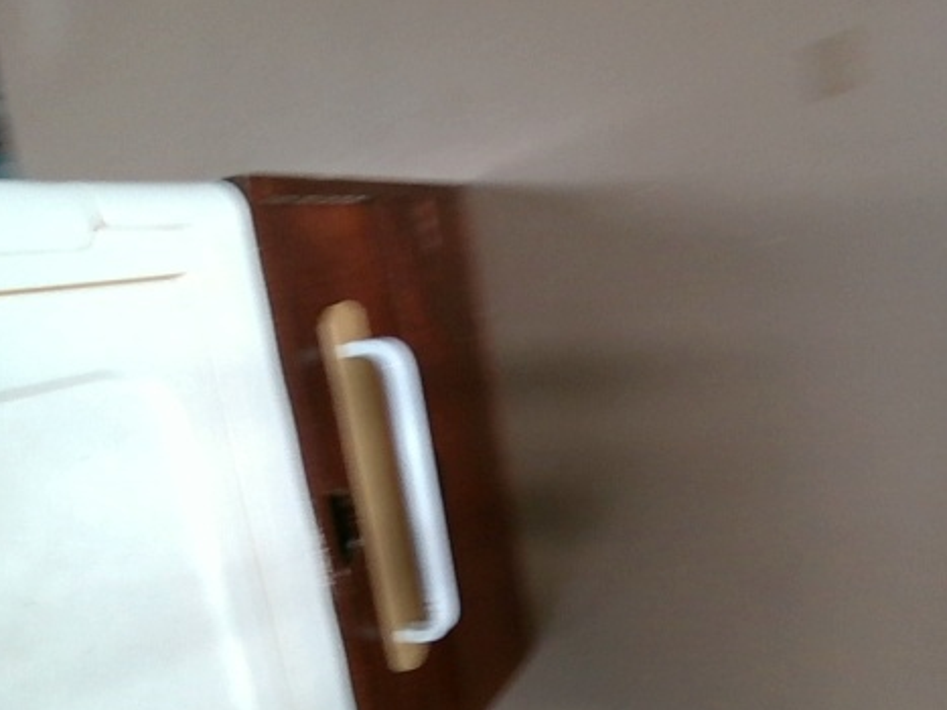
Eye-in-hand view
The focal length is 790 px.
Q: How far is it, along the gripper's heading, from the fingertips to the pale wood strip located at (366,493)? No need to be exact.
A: 25 centimetres
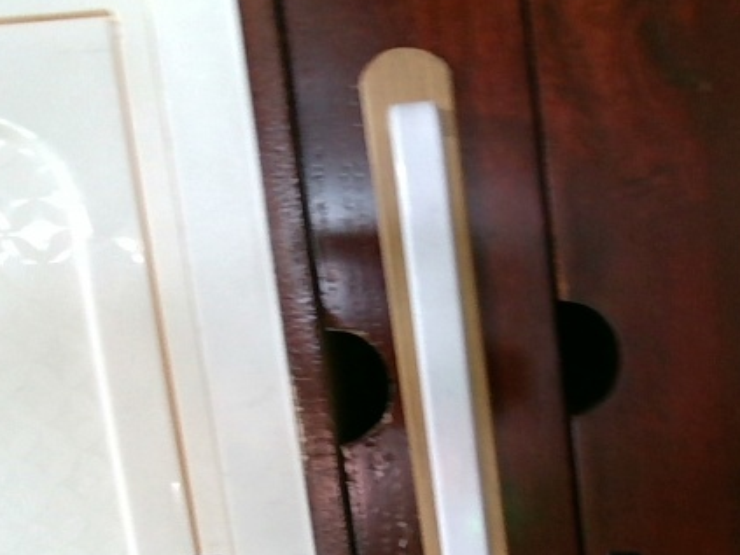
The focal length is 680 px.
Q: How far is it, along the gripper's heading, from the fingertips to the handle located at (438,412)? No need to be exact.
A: 4 centimetres
